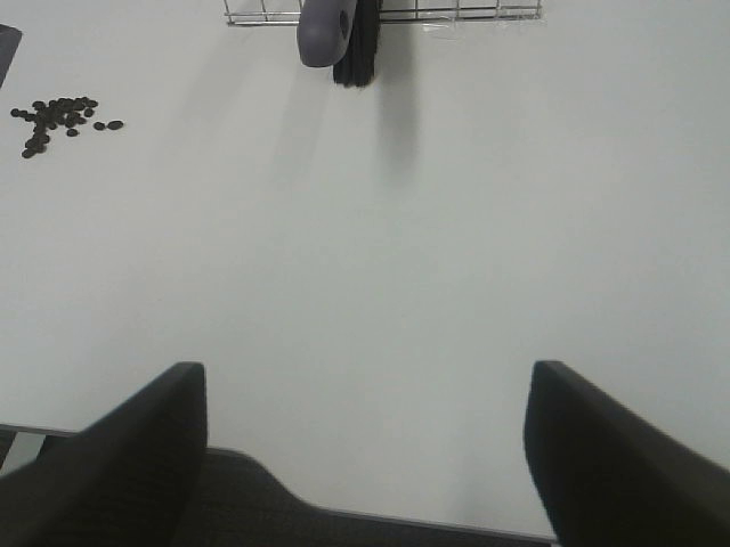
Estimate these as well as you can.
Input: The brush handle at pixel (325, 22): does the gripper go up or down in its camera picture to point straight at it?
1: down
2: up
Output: 2: up
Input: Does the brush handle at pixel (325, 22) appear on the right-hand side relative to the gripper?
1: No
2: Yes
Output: 1: No
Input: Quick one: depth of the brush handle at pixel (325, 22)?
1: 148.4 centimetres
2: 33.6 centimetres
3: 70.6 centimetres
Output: 2: 33.6 centimetres
